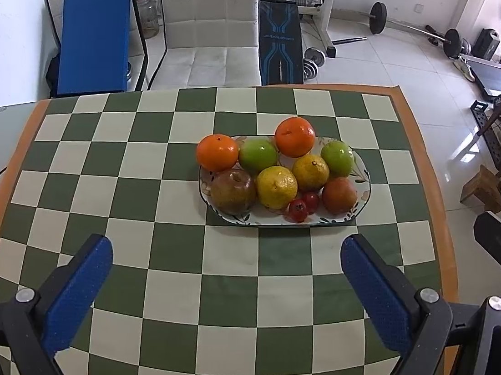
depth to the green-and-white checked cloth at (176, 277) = 36.8 centimetres.
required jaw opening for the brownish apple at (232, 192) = 6.6 centimetres.
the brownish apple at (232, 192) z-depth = 37.2 centimetres.
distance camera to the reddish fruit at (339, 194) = 37.0 centimetres.
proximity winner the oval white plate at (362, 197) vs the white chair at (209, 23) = The oval white plate.
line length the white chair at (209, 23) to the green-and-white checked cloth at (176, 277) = 99.6 centimetres.
